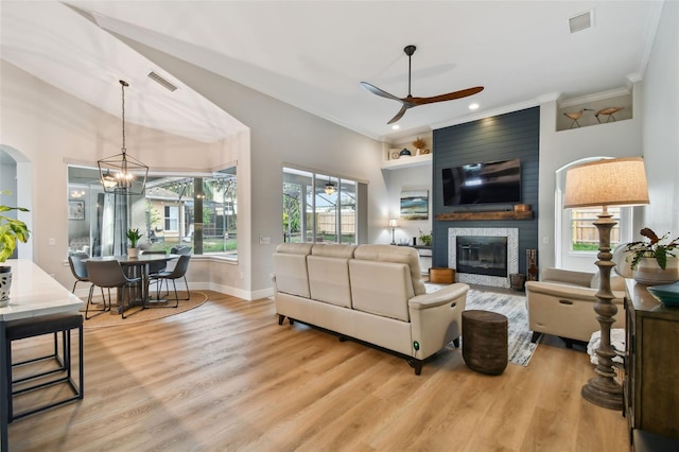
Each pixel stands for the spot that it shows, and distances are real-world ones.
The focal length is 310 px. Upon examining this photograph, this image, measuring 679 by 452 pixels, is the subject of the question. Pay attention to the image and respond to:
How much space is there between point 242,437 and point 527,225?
612cm

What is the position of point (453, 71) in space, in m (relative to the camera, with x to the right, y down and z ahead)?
(1.77, -2.40, 4.79)

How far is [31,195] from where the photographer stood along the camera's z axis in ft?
15.7

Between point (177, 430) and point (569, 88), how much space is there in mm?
7127

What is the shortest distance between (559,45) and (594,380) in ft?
13.5

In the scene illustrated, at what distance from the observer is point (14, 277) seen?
8.43 feet

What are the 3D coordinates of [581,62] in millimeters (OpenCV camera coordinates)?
(3570, -2414, 4543)

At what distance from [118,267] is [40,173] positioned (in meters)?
2.21

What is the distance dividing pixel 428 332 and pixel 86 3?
495 cm

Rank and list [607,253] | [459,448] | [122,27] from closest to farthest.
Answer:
[459,448] → [607,253] → [122,27]

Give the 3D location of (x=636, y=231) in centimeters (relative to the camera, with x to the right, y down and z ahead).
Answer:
(463, 9, 482)

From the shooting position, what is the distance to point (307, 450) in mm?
1777

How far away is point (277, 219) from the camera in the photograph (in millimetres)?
5766

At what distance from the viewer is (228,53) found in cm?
430

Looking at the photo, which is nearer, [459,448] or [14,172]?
[459,448]

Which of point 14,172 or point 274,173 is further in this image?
point 14,172

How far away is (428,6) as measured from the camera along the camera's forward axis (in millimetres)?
3365

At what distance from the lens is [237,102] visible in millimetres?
5211

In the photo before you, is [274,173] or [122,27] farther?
[274,173]

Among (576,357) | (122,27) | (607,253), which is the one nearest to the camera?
(607,253)

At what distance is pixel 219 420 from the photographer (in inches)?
80.9

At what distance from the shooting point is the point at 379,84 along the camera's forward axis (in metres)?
5.22

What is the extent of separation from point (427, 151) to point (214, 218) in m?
5.37
